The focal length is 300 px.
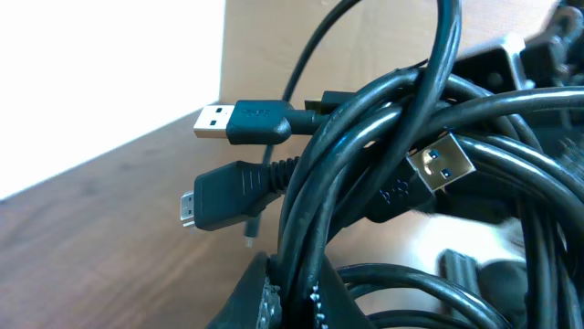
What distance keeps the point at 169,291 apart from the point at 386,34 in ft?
2.455

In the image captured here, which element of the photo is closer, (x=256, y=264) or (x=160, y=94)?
(x=256, y=264)

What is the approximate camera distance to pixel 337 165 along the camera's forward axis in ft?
0.271

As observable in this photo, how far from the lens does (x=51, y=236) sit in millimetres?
447

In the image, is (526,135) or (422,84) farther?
(526,135)

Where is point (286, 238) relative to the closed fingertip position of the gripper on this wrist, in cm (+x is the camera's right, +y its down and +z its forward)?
(-0.1, -1.3, -1.2)

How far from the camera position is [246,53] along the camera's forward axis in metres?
0.913

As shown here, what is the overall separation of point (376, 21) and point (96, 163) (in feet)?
2.421

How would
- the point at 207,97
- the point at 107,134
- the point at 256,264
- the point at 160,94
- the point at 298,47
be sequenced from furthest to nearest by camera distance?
the point at 207,97
the point at 298,47
the point at 160,94
the point at 107,134
the point at 256,264

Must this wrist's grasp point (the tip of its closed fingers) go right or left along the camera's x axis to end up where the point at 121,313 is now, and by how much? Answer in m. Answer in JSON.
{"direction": "left", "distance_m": 0.217}

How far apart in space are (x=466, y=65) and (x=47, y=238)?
1.887ft

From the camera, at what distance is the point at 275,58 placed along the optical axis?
89.0 centimetres

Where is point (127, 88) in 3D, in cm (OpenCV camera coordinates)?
(-37.1, -17.0, 65.5)

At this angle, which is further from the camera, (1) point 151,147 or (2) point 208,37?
(2) point 208,37

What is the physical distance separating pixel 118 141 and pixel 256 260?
2.334ft

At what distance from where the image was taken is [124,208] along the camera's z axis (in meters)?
0.524

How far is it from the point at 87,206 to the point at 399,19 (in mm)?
796

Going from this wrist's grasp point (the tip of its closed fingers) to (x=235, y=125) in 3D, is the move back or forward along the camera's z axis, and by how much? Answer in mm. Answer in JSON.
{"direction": "forward", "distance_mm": 41}

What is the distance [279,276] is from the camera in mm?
82

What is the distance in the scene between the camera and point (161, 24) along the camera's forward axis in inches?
27.06

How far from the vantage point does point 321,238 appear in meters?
0.083

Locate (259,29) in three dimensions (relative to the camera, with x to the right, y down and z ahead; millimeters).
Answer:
(-102, -397, 869)

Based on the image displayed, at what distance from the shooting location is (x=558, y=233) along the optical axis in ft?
0.334

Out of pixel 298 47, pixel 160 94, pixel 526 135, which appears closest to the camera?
pixel 526 135

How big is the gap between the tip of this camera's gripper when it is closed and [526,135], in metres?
0.096

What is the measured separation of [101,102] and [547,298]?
71.9 centimetres

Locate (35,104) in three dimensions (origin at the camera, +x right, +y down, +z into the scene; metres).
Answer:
(-0.434, -0.101, 0.491)
